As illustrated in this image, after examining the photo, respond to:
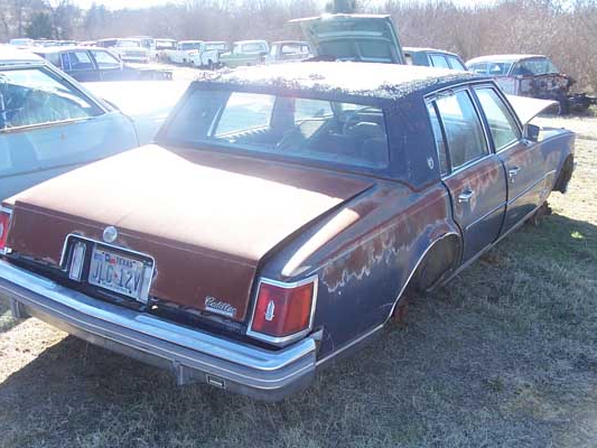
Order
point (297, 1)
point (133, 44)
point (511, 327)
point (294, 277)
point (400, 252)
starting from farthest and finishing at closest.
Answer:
point (297, 1)
point (133, 44)
point (511, 327)
point (400, 252)
point (294, 277)

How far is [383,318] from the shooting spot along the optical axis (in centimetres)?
279

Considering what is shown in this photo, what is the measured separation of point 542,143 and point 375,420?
2.99 meters

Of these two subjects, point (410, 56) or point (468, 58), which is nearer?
point (410, 56)

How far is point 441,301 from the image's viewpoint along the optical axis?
12.9 feet

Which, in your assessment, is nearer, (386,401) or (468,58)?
(386,401)

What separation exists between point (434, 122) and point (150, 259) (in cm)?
180

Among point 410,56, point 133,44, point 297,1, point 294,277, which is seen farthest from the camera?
point 297,1

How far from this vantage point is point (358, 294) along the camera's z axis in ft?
8.36

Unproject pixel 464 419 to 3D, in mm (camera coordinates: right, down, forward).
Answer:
(789, 931, 2750)

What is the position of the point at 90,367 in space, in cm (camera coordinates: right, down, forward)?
(-111, 77, 307)

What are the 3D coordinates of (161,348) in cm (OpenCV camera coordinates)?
(-56, 51, 234)

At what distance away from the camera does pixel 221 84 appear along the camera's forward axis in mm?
3676

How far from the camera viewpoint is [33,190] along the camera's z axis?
9.91ft

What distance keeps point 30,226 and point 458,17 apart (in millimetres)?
26584

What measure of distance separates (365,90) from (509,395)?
180cm

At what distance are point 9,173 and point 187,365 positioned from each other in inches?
119

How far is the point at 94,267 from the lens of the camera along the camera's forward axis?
2.65m

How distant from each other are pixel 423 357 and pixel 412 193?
957 millimetres

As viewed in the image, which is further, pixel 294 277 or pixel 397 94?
pixel 397 94

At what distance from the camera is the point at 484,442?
2.60 m

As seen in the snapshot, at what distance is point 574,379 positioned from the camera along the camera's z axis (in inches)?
122

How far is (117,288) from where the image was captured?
2.60 meters
